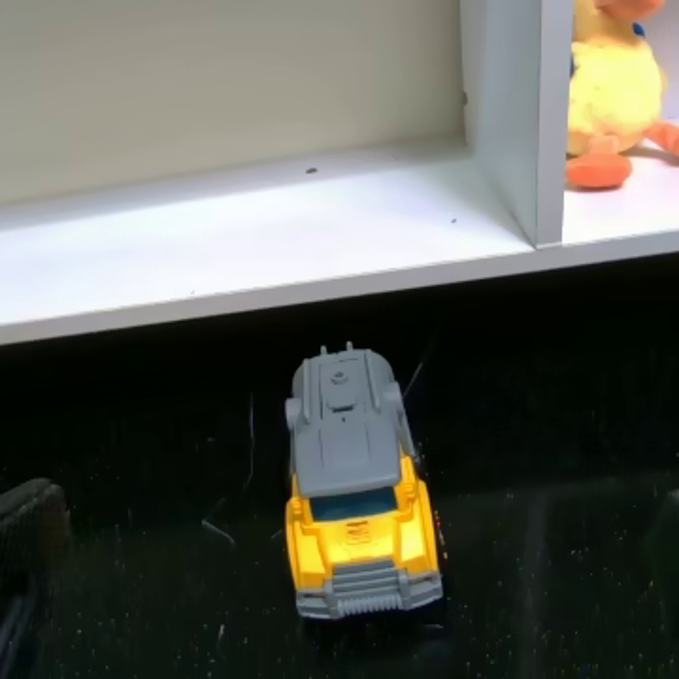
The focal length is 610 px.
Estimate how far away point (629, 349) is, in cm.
35.9
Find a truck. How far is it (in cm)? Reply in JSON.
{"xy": [359, 508], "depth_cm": 23.0}
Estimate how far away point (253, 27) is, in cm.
42.5
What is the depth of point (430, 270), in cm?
30.3
